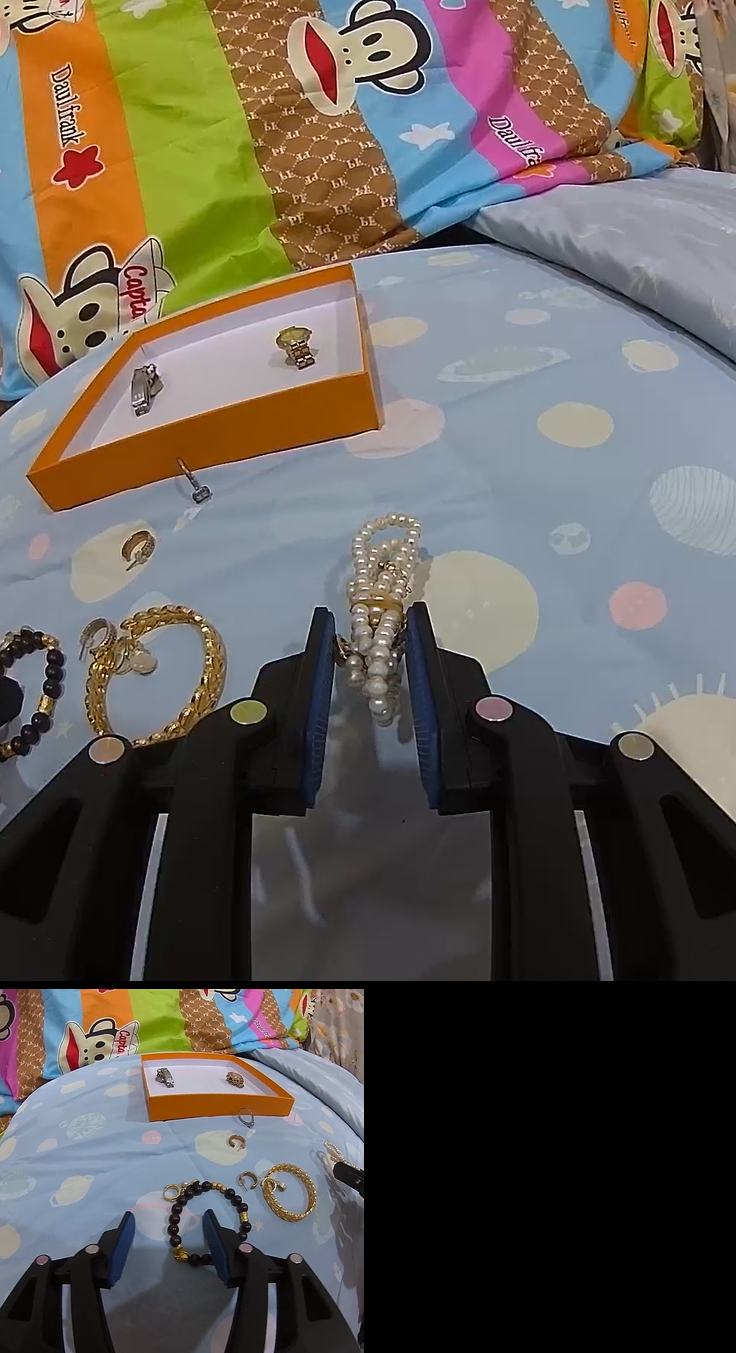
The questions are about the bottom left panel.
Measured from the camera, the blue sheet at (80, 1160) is 15.3 centimetres away.
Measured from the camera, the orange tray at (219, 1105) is 19.3 centimetres away.
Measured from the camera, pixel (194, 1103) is 18.5 centimetres away.
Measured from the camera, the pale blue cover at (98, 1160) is 15.4 centimetres away.
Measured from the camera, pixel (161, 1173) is 14.9 centimetres away.
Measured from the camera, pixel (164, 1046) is 37.4 centimetres away.
